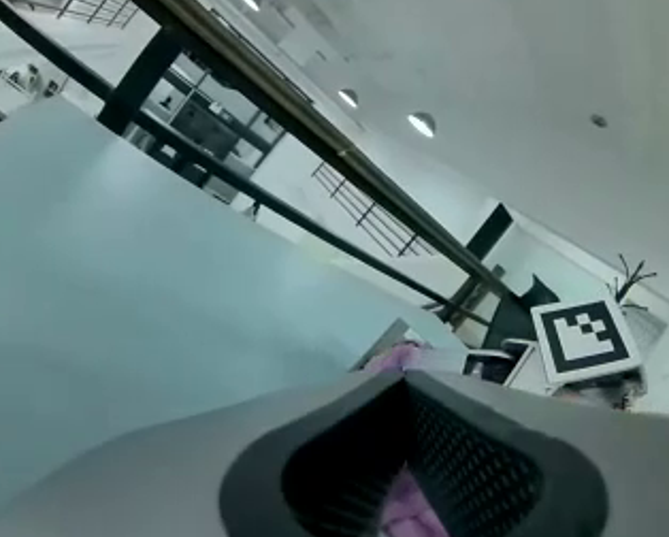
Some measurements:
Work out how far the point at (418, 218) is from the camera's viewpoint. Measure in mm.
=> Around 994 millimeters.
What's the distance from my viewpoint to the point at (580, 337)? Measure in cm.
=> 18.6 centimeters from the camera.
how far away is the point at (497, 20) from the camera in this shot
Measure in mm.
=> 2435 millimeters or so.
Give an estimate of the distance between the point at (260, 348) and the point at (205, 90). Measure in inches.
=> roughly 280.6 inches
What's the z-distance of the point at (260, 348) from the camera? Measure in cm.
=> Estimated at 36.6 centimeters.
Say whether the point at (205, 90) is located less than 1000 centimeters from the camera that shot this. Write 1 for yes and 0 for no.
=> 1
